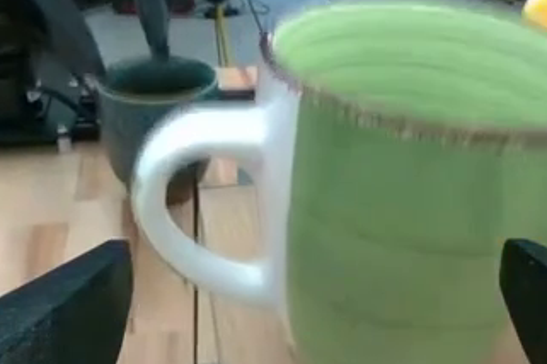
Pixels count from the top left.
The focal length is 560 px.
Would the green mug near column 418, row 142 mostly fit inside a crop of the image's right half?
yes
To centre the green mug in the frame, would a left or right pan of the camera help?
right
